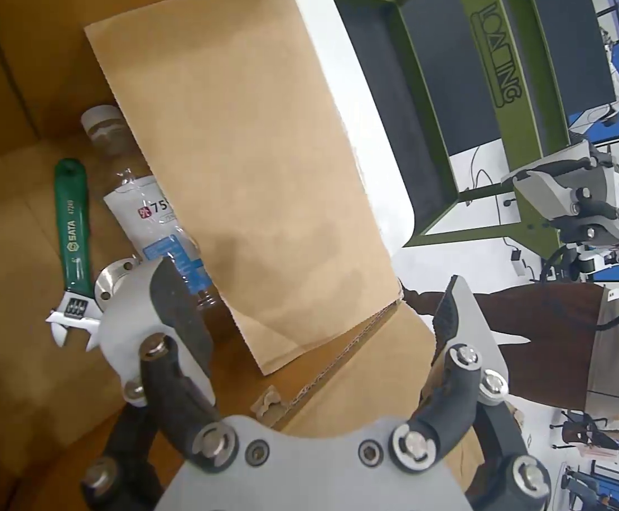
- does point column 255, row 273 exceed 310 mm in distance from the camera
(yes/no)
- no
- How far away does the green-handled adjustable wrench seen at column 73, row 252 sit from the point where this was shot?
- 207 mm
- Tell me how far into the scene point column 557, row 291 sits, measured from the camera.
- 757 mm
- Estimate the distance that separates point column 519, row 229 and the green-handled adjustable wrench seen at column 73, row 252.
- 690 mm
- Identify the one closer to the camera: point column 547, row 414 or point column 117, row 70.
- point column 117, row 70
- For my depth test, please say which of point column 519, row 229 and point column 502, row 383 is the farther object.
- point column 519, row 229
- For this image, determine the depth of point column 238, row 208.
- 157 mm
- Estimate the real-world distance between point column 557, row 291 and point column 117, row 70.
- 1081 mm
